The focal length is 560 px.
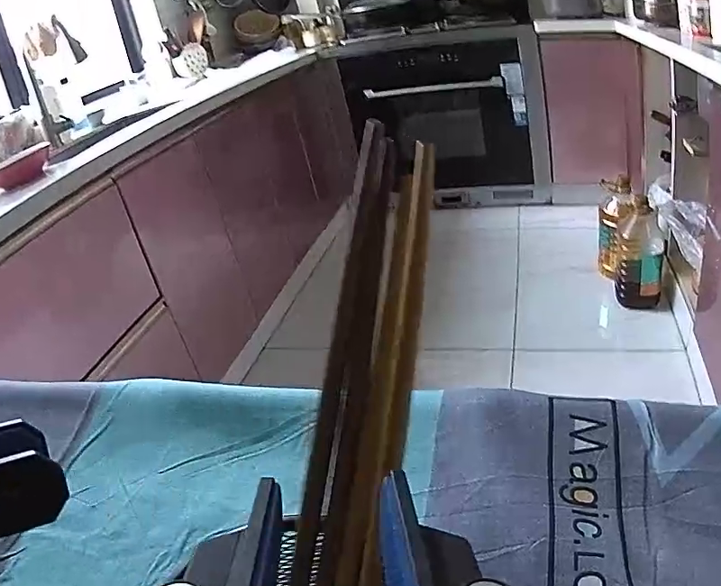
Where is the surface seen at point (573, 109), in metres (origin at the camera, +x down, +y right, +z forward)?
(-0.766, 0.871, 2.069)

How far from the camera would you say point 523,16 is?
83.76 inches

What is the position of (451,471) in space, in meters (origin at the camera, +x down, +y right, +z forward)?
(0.093, 0.048, 0.277)

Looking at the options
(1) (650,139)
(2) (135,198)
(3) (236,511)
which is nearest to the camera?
(3) (236,511)

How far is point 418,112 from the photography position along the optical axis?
226.8 centimetres

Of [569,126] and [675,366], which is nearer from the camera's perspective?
[675,366]

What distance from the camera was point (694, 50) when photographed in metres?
1.006

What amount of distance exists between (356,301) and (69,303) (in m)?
0.973

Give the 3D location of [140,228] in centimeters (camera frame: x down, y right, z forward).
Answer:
(-15.4, -49.3, 117.8)

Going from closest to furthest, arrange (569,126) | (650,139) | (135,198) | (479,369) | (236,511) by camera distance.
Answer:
1. (236,511)
2. (135,198)
3. (479,369)
4. (650,139)
5. (569,126)

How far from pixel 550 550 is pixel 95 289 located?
1.021 metres

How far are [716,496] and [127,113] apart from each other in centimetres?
195.2

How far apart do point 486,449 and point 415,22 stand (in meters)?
2.334

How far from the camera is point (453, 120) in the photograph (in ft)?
7.361

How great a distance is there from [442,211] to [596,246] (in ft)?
2.446

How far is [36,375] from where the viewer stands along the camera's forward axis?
0.857 m

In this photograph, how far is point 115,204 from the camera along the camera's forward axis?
109.7 centimetres

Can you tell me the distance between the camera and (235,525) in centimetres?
27.7

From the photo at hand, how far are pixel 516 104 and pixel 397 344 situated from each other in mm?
2216

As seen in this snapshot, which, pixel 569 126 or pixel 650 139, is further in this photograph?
pixel 569 126

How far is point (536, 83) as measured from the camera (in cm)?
204.9

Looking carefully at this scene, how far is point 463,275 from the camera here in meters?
1.941

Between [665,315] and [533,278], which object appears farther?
[533,278]
